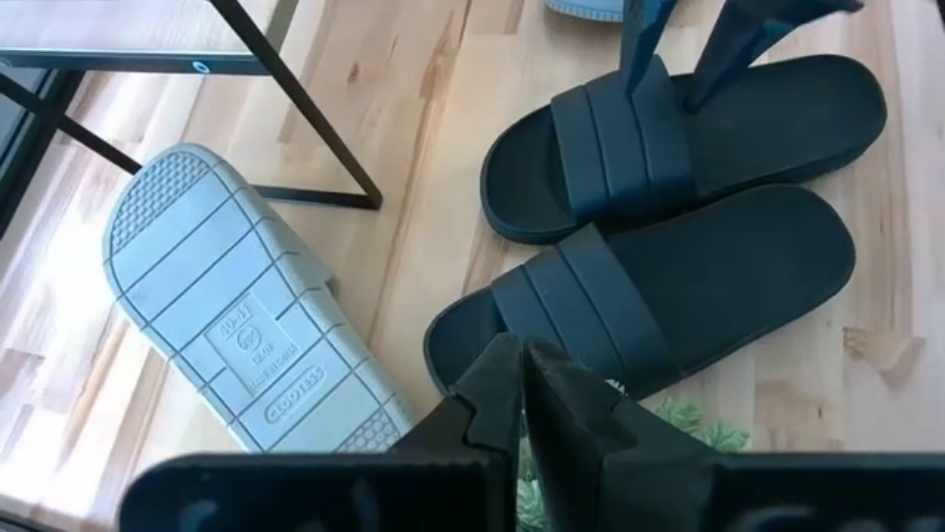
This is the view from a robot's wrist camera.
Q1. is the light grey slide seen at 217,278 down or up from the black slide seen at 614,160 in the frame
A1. down

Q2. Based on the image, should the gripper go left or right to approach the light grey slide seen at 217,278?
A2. left

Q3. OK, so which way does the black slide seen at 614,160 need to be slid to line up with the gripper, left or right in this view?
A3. left

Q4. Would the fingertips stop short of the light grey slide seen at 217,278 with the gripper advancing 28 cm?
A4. no

